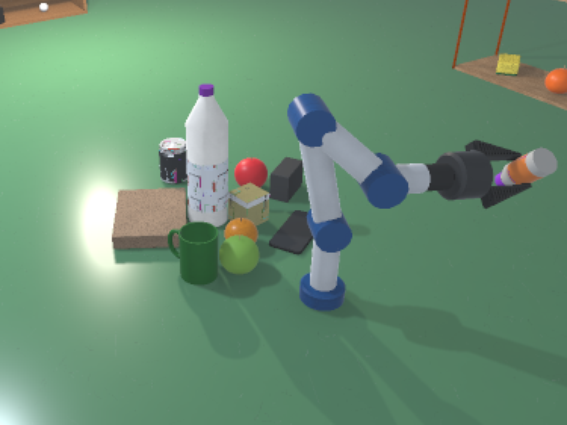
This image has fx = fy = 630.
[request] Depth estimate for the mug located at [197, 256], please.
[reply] 1.18 m
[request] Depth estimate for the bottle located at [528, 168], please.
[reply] 1.10 m
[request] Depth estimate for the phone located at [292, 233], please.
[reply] 1.37 m
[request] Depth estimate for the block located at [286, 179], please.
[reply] 1.46 m
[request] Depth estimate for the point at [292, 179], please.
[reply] 1.48 m
